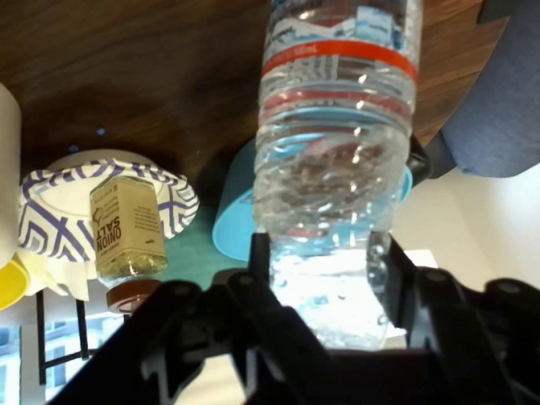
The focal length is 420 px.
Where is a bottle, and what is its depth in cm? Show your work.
Location: (342, 38)
Edges: (255, 160), (403, 173)
Span in pixels = √((403 − 255)² + (173 − 160)²) = 149 px
Actual span ≈ 5.7 cm
Depth = focal length × actual span / span in pixels = 420 × 5.7 / 149 = 16.1 cm
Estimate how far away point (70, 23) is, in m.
0.217
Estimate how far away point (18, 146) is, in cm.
24.9
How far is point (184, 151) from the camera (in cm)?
32.6
